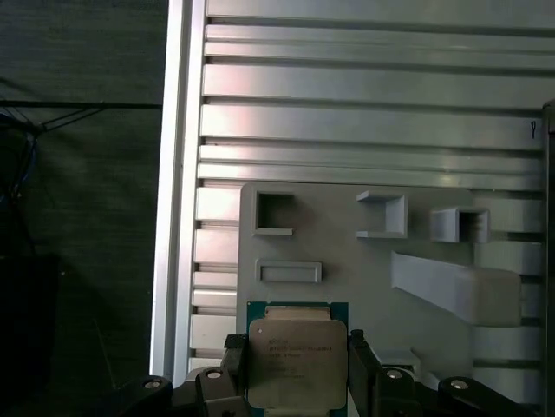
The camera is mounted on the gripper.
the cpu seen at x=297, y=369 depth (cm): 14.7
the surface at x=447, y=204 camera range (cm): 32.0
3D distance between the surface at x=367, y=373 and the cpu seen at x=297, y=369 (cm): 3.8
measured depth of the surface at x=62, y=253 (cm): 116.8
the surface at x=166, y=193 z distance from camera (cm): 32.6
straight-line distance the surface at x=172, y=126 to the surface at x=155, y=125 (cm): 95.4
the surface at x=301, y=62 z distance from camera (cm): 33.3
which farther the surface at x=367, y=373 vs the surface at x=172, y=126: surface at x=172, y=126
